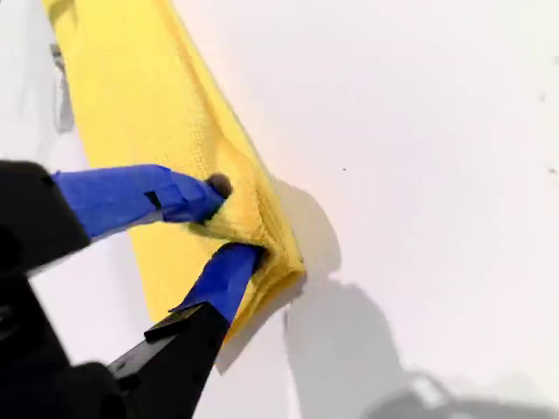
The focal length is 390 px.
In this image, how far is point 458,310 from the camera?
0.416ft

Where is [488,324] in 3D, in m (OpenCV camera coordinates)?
(0.063, 0.035, 0.121)

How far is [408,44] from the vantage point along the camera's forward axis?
0.136 metres

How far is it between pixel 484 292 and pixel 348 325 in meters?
0.051

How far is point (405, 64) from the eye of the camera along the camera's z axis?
137 millimetres

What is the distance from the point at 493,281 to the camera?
119 millimetres

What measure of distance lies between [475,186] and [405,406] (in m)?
0.079

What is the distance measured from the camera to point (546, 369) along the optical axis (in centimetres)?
11.0

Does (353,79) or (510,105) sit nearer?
(510,105)

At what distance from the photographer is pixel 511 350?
0.116 m

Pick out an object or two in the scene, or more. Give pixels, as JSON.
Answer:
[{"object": "towel", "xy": [132, 86]}]

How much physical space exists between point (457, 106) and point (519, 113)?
0.018m

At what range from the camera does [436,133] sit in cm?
13.1

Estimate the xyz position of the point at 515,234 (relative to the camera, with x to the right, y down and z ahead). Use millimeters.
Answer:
(68, 7, 115)

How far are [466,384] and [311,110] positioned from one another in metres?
0.111

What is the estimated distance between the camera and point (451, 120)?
127 millimetres
